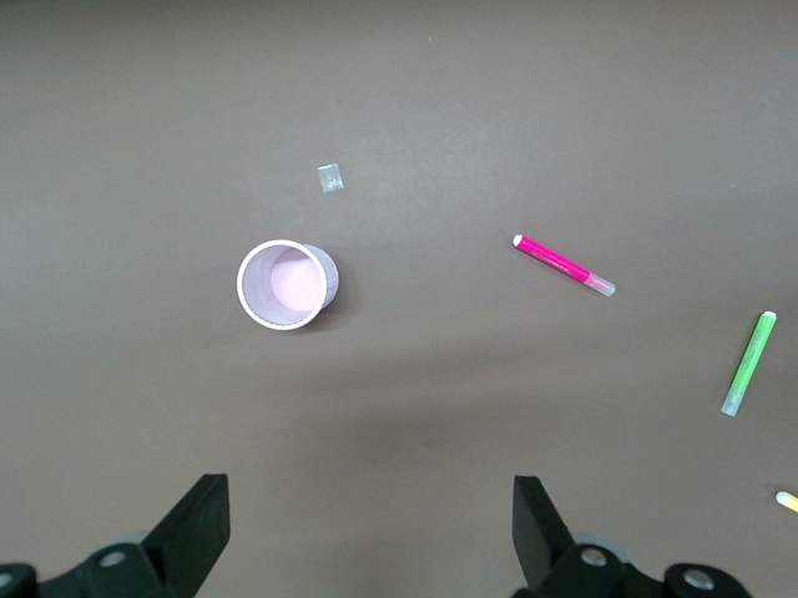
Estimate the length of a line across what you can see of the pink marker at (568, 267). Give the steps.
Physical size ≈ 13.3 cm
Opposite edges: (514, 239), (613, 291)
Size in the image = √((613 − 514)² + (291 − 239)²) = 112 px
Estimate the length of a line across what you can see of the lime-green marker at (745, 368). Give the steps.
Physical size ≈ 13.1 cm
Opposite edges: (726, 414), (770, 312)
Size in the image = √((770 − 726)² + (414 − 312)²) = 111 px
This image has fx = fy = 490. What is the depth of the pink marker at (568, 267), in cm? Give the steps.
Depth = focal length × physical size ÷ size in the image = 490 × 13.3 ÷ 112 = 58.2 cm
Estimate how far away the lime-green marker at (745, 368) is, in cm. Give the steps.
Depth = focal length × physical size ÷ size in the image = 490 × 13.1 ÷ 111 = 57.8 cm
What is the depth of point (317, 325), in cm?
58.5
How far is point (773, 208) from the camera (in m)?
0.555
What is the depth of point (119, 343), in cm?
59.3
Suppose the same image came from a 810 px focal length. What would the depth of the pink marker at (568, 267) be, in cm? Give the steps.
Depth = focal length × physical size ÷ size in the image = 810 × 13.3 ÷ 112 = 96.2 cm
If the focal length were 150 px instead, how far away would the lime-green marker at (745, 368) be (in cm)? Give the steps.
Depth = focal length × physical size ÷ size in the image = 150 × 13.1 ÷ 111 = 17.7 cm
